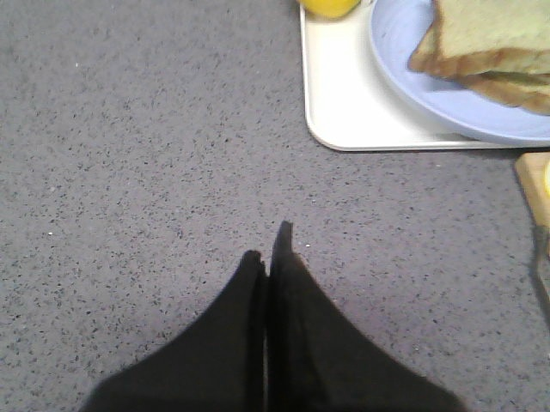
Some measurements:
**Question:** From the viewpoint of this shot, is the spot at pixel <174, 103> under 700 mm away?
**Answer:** yep

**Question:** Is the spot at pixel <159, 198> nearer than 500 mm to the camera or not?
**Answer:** yep

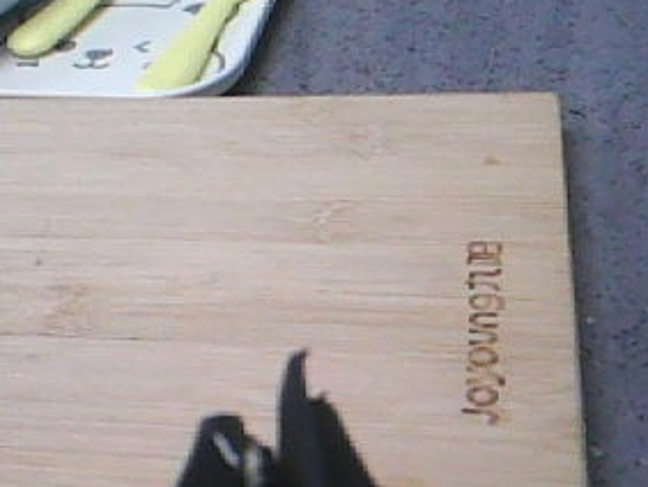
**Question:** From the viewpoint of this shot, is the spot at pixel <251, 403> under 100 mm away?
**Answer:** nope

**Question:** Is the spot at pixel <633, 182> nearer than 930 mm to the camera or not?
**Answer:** yep

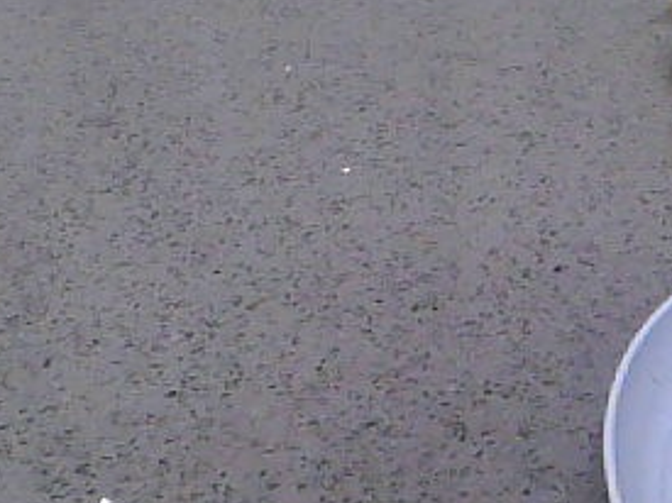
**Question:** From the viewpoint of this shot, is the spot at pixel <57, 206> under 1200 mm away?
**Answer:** yep

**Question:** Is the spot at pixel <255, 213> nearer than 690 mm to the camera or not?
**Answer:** yep

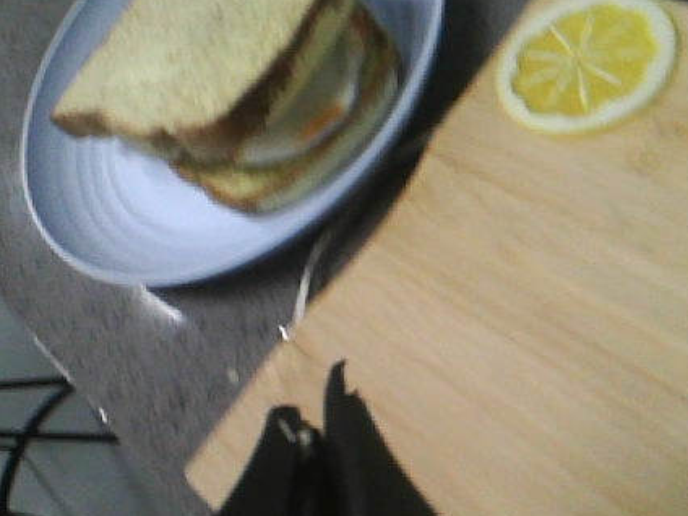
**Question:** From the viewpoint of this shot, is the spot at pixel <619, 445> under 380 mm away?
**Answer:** yep

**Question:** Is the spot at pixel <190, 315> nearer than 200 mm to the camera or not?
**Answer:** nope

